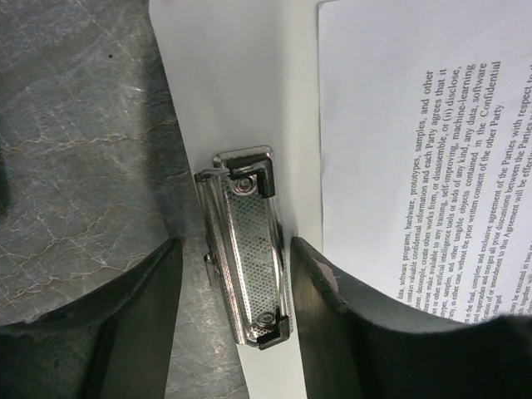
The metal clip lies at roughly 14.7 centimetres from the camera.
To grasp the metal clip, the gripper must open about 3.1 centimetres.
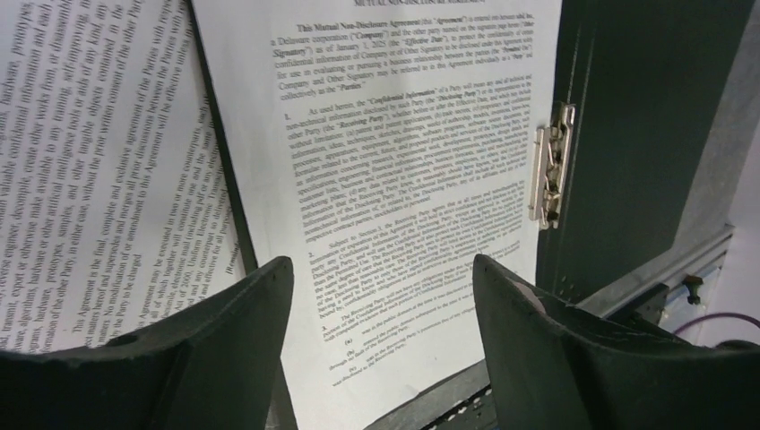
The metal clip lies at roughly 27.0 centimetres from the camera.
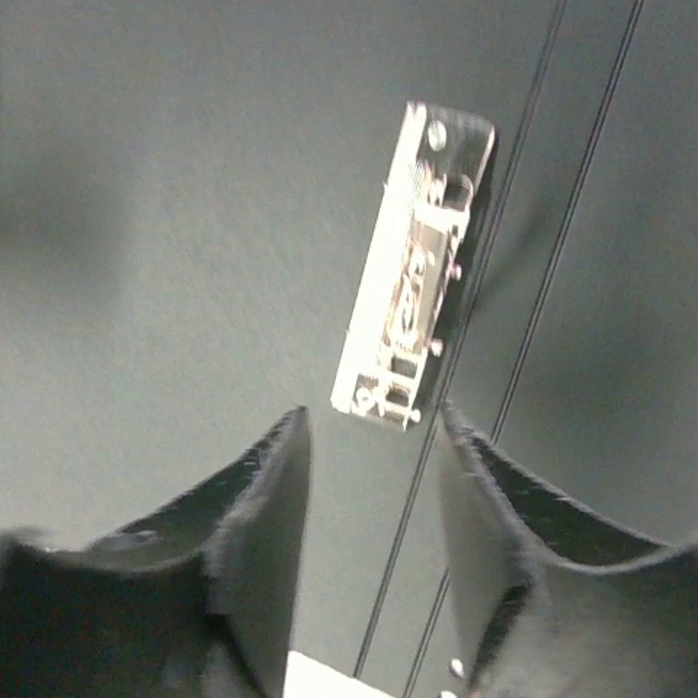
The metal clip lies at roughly 19.2 centimetres from the camera.
